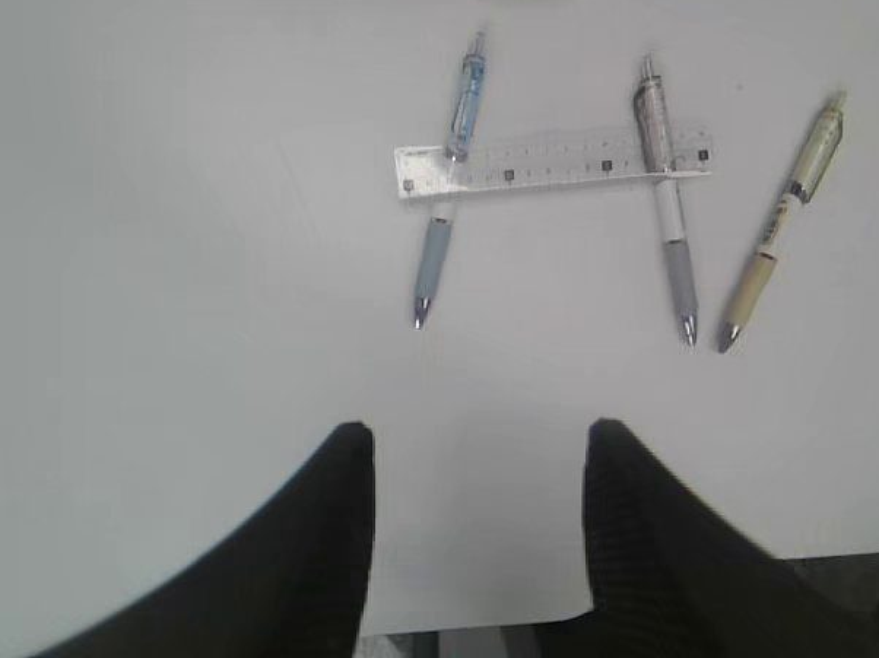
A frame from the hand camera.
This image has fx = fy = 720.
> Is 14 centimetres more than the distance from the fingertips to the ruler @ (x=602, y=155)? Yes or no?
no
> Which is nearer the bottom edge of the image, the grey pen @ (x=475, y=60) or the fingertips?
the fingertips
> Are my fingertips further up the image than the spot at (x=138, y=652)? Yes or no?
yes
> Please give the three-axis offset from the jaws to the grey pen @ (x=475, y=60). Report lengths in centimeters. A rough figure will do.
left by 0, up by 5, forward by 27
